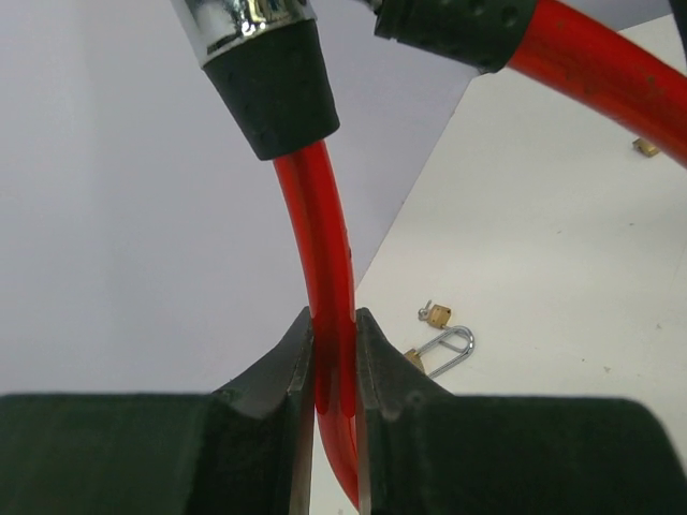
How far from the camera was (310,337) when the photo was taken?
0.375 ft

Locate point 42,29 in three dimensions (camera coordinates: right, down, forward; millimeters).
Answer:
(-341, -263, 463)

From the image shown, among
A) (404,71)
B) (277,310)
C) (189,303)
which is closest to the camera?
(189,303)

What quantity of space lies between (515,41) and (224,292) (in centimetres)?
58.7

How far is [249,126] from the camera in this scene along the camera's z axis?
0.277ft

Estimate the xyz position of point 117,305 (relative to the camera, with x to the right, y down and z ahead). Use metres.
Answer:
(-0.296, 0.054, 0.536)

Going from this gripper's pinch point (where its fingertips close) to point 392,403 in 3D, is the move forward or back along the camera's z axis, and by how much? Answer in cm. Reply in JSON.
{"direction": "back", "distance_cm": 7.8}

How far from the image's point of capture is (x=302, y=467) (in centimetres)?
8.0

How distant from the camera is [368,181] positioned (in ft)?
2.449

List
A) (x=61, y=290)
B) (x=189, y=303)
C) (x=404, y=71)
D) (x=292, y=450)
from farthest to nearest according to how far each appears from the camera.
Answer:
(x=404, y=71) → (x=189, y=303) → (x=61, y=290) → (x=292, y=450)

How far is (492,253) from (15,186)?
1.945 ft

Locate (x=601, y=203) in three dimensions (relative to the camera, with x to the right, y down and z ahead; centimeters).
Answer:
(31.1, -7.4, 50.3)

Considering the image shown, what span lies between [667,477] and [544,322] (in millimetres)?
488

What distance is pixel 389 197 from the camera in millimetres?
779

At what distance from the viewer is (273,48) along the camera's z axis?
7.5cm

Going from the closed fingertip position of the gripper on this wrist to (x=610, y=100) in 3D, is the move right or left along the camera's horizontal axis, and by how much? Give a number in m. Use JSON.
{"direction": "right", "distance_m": 0.056}

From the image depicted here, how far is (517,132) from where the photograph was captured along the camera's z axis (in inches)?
26.88

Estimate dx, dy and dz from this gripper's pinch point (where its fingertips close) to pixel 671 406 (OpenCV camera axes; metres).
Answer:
(0.282, 0.103, 0.203)

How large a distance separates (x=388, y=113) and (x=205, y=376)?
21.31 inches

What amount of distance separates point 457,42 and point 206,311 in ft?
1.913

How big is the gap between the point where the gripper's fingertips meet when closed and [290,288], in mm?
537

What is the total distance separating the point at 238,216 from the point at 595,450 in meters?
0.617

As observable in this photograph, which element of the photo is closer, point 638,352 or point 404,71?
point 638,352

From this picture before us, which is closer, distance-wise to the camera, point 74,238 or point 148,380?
point 74,238

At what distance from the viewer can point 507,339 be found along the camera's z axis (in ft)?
1.623

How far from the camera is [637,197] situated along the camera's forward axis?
475mm
